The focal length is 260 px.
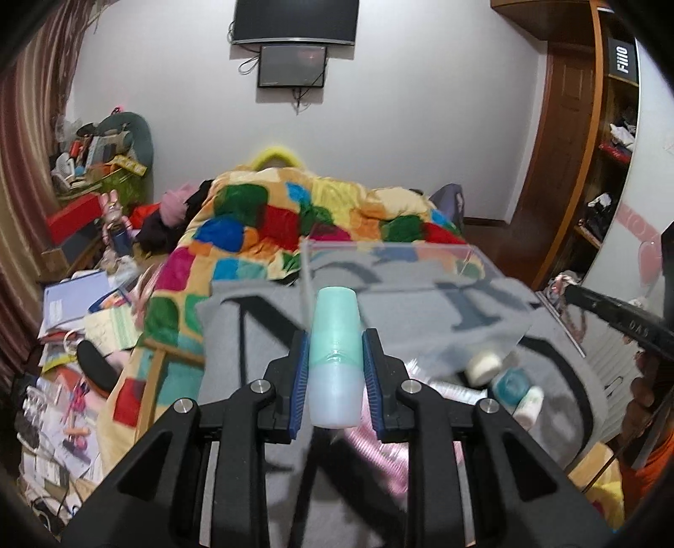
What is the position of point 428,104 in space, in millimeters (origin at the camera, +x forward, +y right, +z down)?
(1455, 641, -1177)

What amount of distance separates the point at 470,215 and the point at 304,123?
5.375 feet

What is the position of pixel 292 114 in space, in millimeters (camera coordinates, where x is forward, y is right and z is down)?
(1387, -281, -990)

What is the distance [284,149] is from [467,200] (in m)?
1.573

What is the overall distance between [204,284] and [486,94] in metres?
2.225

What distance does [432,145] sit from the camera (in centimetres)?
166.4

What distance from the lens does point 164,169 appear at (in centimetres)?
136.7

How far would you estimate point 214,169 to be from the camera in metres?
1.484

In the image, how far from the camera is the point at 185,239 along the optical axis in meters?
0.595

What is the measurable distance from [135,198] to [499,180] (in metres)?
2.876

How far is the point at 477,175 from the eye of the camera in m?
1.872

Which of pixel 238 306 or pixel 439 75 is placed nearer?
pixel 238 306

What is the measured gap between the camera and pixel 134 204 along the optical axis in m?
0.945

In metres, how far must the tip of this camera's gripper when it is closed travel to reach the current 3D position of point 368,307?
0.204

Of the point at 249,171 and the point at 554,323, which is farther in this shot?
the point at 249,171

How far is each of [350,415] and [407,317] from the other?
248mm

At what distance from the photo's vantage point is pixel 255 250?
2.153ft

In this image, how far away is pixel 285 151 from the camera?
1.520m

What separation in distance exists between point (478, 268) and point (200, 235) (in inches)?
24.99

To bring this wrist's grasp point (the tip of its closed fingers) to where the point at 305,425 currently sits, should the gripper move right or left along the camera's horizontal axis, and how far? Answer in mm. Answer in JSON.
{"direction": "left", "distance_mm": 28}

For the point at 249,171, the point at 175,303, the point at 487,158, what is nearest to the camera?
the point at 175,303

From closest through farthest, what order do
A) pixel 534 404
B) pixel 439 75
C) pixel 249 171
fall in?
1. pixel 534 404
2. pixel 249 171
3. pixel 439 75

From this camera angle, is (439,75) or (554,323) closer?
(554,323)

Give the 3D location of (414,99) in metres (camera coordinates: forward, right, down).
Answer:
(1.426, 0.527, -1.178)

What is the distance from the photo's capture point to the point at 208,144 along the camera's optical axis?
1.368 meters

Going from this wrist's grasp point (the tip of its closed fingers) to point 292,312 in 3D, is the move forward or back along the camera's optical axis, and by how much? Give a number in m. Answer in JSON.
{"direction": "forward", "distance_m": 0.178}

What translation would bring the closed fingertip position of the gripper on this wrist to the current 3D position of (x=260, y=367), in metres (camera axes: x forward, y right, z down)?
(0.110, -0.077, 0.061)
